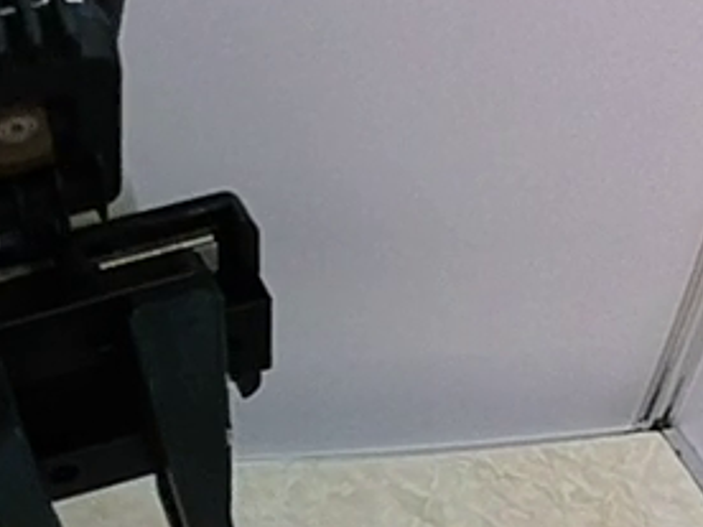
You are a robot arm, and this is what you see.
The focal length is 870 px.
**Okay, the spot at (513, 187) versus the spot at (192, 449): which one's closer to the camera?**
the spot at (192, 449)

**How far is the spot at (194, 395) from me, looking through this camera? In cm, please.**
16.9 cm

**The spot at (490, 350) closer than the spot at (612, 59)? Yes or no?**
no

**is the spot at (271, 268) closer than 50 cm to the camera
Yes or no?**
no

**How far away from the viewer does the spot at (434, 212) sit? In cm, please.**
72.5 cm

**If you stretched a string from the spot at (513, 187) straight to the spot at (194, 395), how long would it be? In cm, please.**
59.5 cm

**How far is the spot at (490, 350) to the spot at (612, 59)? In cm, please.**
29.1 cm

